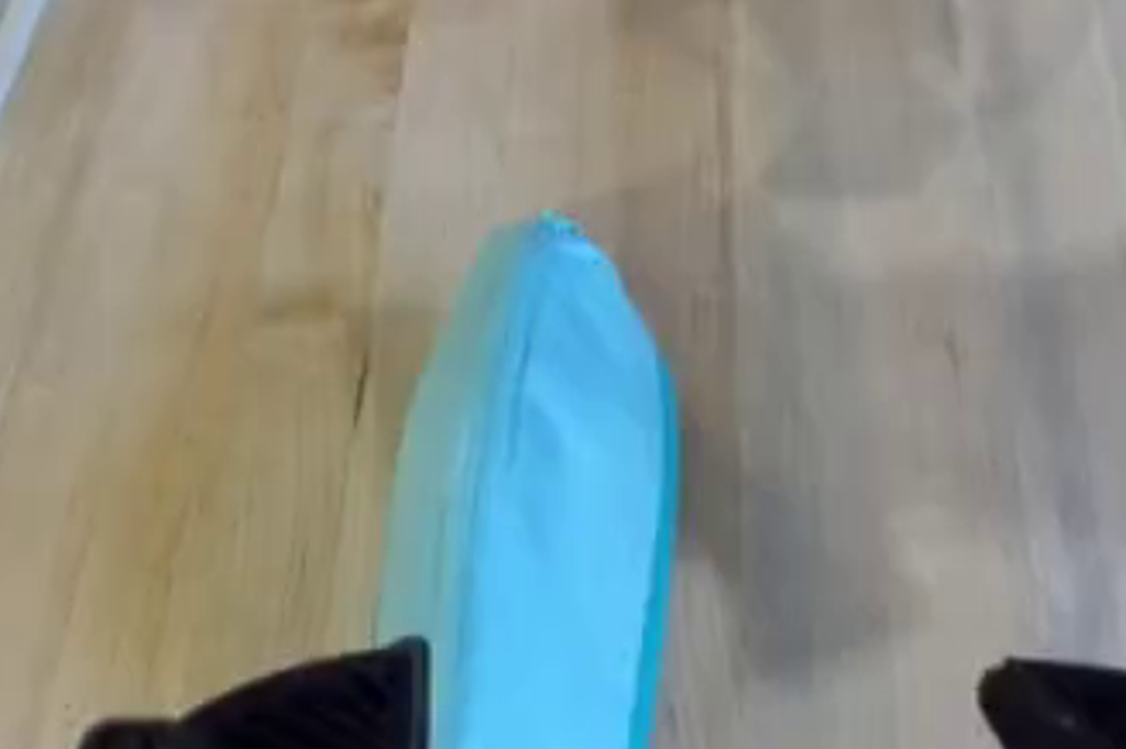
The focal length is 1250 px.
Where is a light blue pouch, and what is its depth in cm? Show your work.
Position in the image: (537, 462)
Endpoints: (381, 592), (660, 627)
Span in the image = sqrt((660 - 381)^2 + (627 - 592)^2) = 281 px
True span: about 8.5 cm
Depth = focal length * true span / span in the image = 1250 * 8.5 / 281 = 37.8 cm
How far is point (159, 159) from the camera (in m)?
0.53
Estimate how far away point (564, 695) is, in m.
0.32
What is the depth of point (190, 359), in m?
0.48
